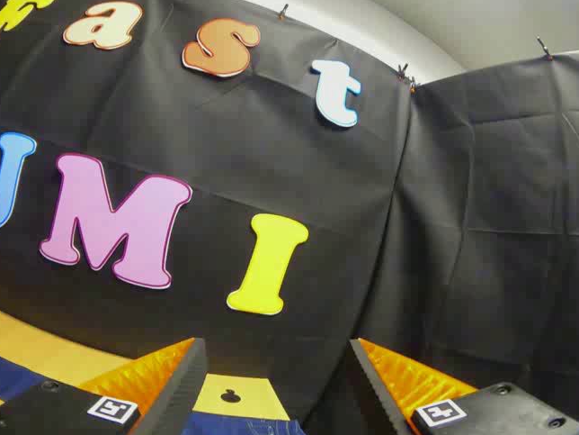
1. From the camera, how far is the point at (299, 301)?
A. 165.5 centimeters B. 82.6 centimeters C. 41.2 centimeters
B.
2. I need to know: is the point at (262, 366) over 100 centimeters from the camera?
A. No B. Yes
A.
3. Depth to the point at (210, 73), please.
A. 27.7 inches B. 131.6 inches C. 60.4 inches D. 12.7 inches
A.
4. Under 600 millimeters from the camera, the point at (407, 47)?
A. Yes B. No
B.
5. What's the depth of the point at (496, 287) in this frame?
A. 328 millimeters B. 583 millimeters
B.
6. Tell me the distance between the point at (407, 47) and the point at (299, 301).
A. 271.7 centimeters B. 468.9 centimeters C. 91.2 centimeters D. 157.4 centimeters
D.
